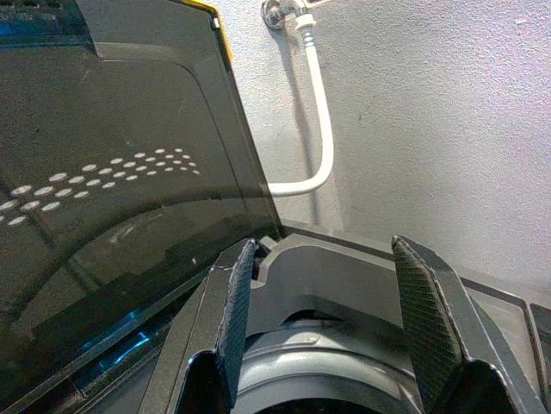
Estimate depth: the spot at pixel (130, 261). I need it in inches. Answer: 11.7 in.
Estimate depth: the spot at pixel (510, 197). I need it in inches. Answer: 22.9 in.
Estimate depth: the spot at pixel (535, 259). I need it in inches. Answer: 23.1 in.
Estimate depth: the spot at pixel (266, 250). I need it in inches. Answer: 16.3 in.
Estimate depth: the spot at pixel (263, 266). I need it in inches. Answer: 15.6 in.
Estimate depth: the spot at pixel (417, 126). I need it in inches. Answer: 25.2 in.
